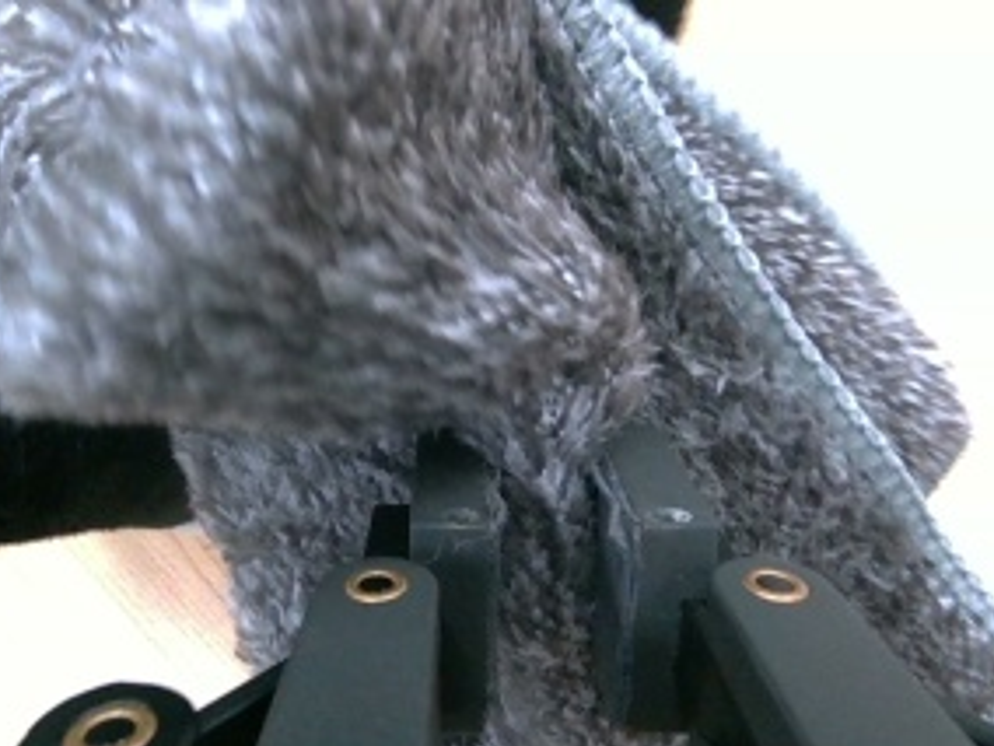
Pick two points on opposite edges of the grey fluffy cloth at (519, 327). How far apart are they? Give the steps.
Physical size ≈ 9.9 cm
Opposite edges: (236, 611), (731, 116)
Size in the image = √((731 − 236)² + (611 − 116)²) = 700 px
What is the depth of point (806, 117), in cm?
19.9
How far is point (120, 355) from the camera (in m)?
0.071
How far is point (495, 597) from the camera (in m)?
0.082
